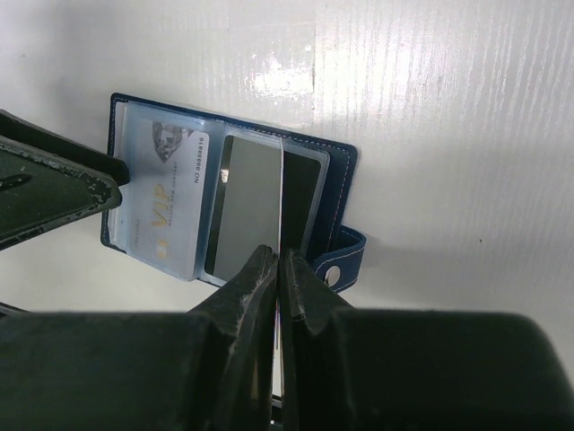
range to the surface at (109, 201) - 0.157 m.
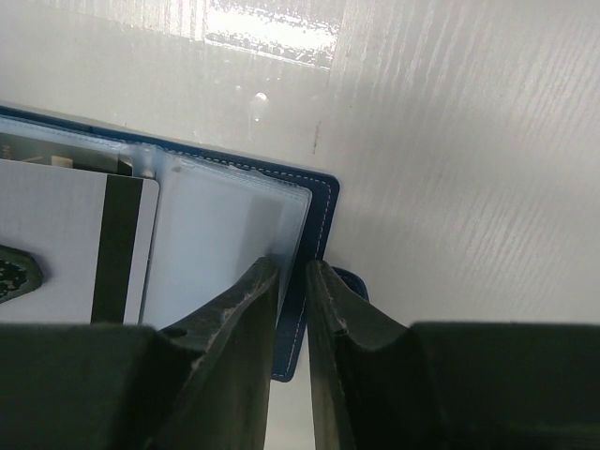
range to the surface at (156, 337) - 0.034 m.
